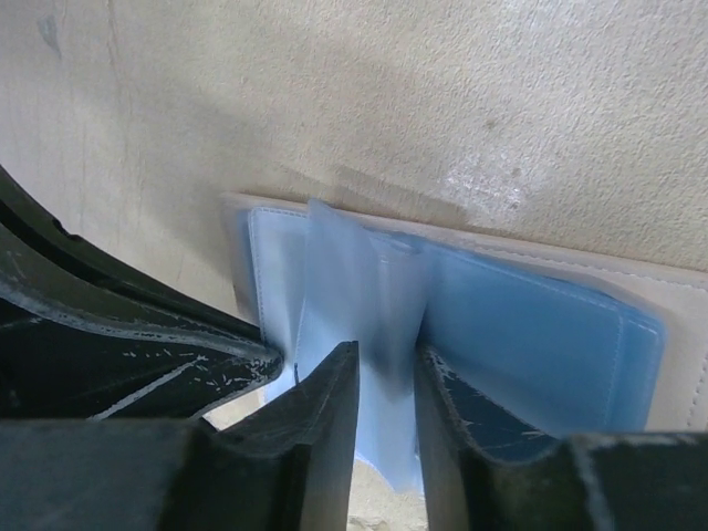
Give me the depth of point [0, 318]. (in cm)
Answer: The depth is 11.4 cm.
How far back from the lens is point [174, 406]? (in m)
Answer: 0.157 m from the camera.
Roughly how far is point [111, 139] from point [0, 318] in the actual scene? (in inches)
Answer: 5.1 in
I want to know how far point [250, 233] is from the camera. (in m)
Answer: I'd say 0.179 m.
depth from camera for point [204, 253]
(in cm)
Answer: Roughly 21.1 cm.
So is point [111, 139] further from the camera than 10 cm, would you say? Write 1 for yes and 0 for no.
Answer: 1
